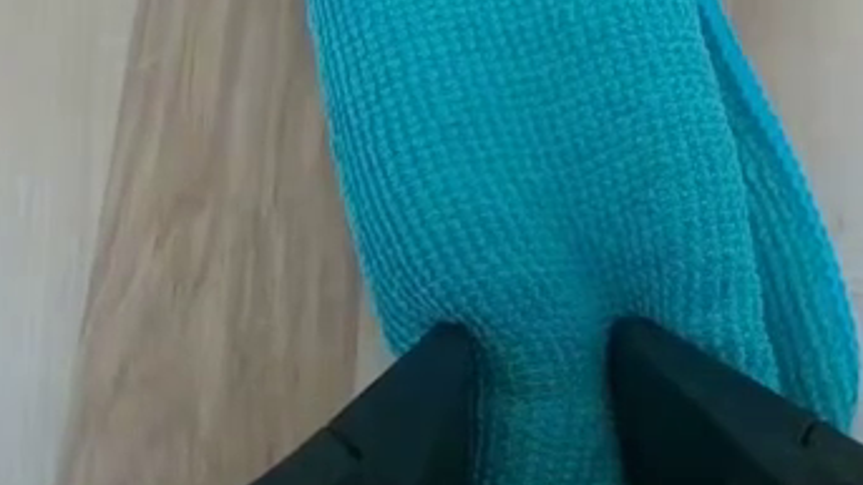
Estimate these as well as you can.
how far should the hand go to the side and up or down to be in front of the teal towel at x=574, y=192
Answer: right 0.5 cm, up 1.8 cm
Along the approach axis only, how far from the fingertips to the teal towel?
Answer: 1.3 cm
